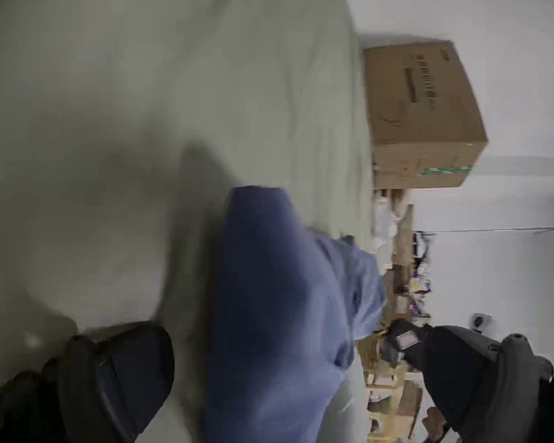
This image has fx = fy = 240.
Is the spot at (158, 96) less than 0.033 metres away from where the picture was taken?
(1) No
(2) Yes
1
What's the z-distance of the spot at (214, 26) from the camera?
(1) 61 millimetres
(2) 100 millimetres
2
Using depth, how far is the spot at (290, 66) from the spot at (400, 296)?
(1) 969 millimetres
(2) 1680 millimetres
2
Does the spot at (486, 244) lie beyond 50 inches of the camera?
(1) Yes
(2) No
1
